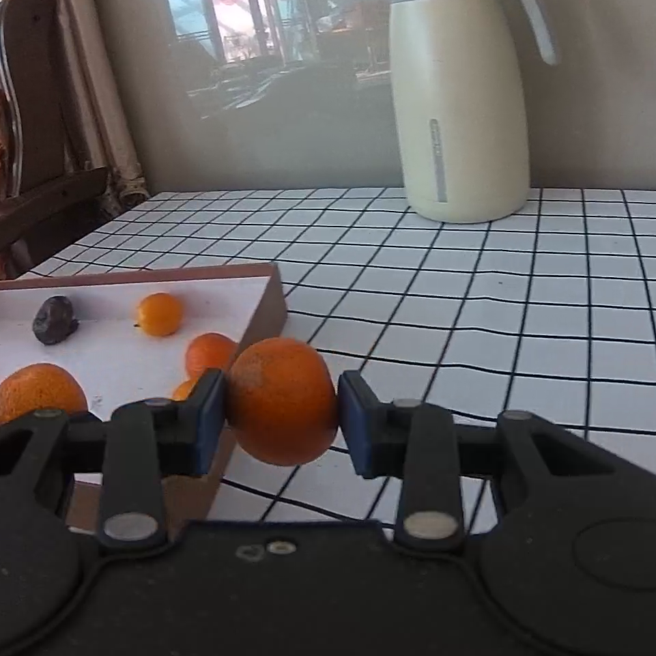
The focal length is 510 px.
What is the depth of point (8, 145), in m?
0.70
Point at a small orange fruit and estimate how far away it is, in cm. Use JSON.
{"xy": [281, 396], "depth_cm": 12.6}
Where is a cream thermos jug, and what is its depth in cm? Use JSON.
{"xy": [459, 106], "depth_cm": 42.1}
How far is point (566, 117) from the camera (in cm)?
48.6
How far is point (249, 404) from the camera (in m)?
0.13
